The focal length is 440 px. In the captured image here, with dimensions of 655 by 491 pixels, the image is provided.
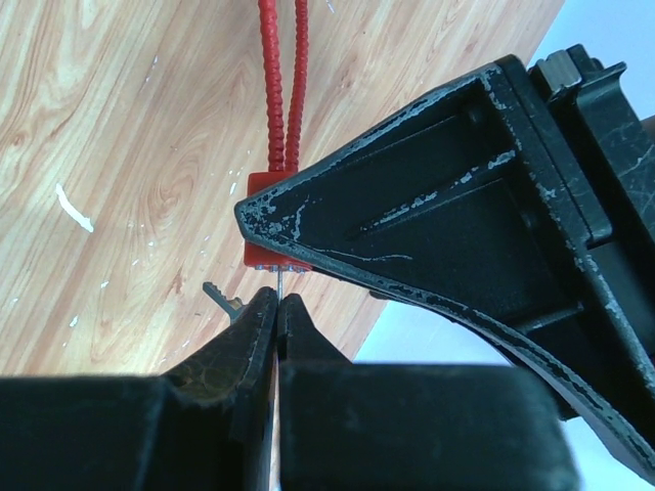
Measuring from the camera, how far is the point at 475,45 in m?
0.494

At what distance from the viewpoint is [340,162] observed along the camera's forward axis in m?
0.126

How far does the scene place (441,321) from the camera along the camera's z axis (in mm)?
730

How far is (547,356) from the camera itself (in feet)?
0.331

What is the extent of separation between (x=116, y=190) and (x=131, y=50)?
0.227 ft

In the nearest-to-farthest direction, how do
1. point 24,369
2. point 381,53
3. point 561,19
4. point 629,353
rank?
point 629,353, point 24,369, point 381,53, point 561,19

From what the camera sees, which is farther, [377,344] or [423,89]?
[377,344]

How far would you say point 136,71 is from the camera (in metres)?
0.196

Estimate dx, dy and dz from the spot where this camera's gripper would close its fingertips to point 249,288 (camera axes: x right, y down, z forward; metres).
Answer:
(-0.051, 0.020, 0.225)

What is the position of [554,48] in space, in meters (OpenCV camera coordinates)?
(0.345, -0.301, 0.689)

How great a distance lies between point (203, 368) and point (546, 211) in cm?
8.2

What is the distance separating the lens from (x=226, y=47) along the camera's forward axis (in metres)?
0.230

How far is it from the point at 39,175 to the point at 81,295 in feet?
0.256

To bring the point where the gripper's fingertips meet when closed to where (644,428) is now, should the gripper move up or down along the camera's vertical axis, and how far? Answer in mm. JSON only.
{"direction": "down", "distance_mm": 22}

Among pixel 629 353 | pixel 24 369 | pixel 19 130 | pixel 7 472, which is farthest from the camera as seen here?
pixel 24 369

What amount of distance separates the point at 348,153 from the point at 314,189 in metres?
0.015

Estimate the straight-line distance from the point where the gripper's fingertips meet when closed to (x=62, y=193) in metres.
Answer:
0.124

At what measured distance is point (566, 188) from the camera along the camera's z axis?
102 millimetres

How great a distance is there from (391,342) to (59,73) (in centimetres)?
66.7

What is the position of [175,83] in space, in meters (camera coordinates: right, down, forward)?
(-0.077, -0.082, 0.216)

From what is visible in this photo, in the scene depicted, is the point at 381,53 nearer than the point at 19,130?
No

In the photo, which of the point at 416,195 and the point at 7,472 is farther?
the point at 416,195

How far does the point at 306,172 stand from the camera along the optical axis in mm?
130

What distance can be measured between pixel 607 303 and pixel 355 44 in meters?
0.276

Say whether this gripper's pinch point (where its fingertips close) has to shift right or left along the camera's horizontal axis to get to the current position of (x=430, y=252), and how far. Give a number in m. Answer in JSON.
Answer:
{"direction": "right", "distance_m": 0.044}

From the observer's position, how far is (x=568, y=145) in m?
0.110

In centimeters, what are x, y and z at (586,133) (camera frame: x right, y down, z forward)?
(6.0, -2.6, 10.5)
